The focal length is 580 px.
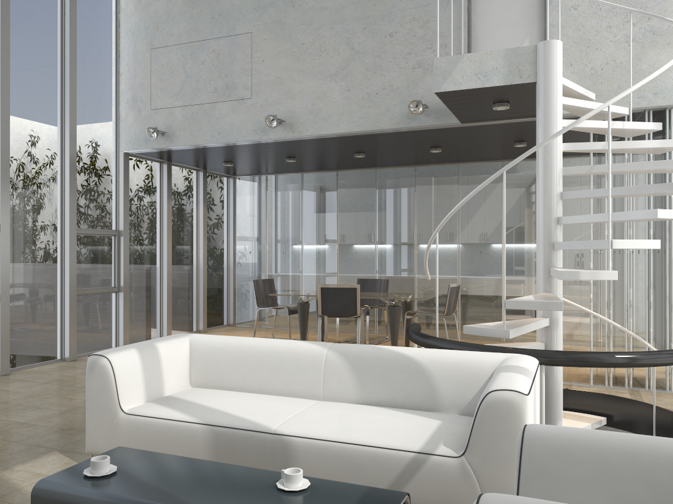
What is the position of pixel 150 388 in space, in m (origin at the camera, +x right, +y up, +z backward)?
(-1.19, -0.87, -3.72)

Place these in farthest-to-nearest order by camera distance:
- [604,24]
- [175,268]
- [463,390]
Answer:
1. [175,268]
2. [604,24]
3. [463,390]

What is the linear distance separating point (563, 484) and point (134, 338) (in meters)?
7.31

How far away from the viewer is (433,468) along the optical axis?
2742 millimetres

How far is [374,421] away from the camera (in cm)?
319

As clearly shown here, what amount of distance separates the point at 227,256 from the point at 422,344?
6.68m

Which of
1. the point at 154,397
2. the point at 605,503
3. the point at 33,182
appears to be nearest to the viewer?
the point at 605,503

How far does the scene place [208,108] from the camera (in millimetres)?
7392

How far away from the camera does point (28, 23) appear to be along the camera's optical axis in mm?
6667

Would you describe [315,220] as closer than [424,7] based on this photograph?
No

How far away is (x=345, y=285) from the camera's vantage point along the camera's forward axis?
7268 millimetres

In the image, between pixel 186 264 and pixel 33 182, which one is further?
pixel 186 264

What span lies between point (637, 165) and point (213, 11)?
17.7 ft

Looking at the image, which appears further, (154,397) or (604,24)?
(604,24)

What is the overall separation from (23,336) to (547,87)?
603 centimetres

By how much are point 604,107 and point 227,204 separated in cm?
769

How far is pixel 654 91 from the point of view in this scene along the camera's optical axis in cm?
550

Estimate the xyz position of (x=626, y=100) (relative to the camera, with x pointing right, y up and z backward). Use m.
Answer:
(2.78, 1.45, -5.59)

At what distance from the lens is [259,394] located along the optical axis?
12.8 feet

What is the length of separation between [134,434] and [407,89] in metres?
4.58

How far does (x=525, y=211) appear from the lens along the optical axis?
8.56 m

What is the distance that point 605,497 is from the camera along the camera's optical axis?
1.86m

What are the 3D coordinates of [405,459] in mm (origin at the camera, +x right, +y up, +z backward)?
(333, -995, -2796)
